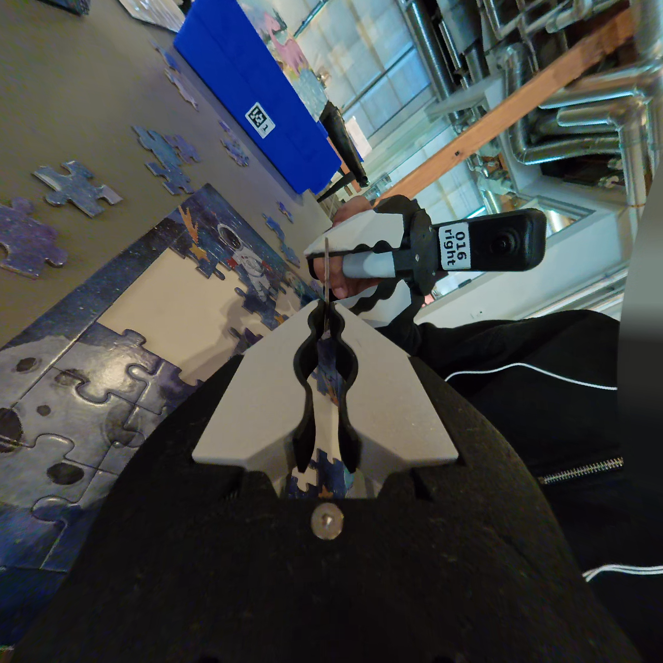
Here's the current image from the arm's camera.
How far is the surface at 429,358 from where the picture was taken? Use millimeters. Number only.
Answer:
420
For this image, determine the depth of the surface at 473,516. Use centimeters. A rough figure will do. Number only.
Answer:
5
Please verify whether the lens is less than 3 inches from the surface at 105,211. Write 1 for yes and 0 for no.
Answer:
0
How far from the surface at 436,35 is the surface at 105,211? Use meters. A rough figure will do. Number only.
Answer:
7.02
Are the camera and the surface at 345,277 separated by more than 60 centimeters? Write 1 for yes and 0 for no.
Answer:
0
